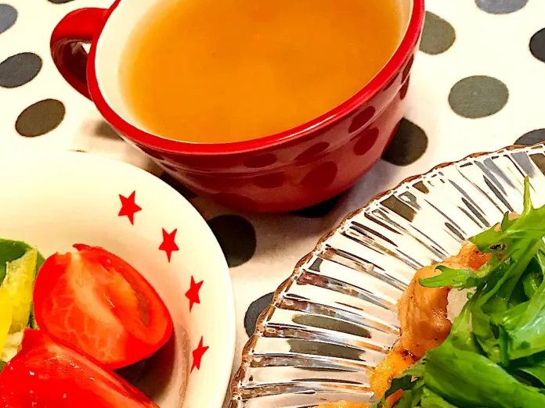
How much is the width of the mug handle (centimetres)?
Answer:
about 1.6 cm
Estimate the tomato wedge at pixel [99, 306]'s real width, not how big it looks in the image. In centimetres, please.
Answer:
about 3.6 cm
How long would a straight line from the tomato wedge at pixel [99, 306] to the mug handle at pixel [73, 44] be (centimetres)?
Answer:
about 12.2 cm
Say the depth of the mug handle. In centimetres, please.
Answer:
about 43.8 cm
